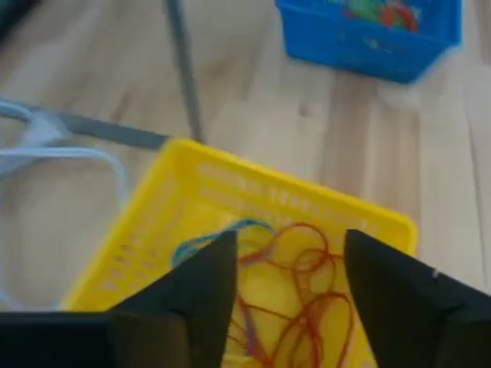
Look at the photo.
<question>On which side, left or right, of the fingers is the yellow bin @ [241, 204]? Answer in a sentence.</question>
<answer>The lateral correction needed for the yellow bin @ [241, 204] is to the left.</answer>
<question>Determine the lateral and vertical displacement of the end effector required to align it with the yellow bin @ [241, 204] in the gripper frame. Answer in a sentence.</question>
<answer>Aligning the claw with the yellow bin @ [241, 204] in the end effector's frame takes 26 mm left and 33 mm down.</answer>
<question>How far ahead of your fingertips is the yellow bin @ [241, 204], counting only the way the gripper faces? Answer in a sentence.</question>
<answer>The forward distance from the fingertips along the tool axis to the yellow bin @ [241, 204] is 111 mm.</answer>
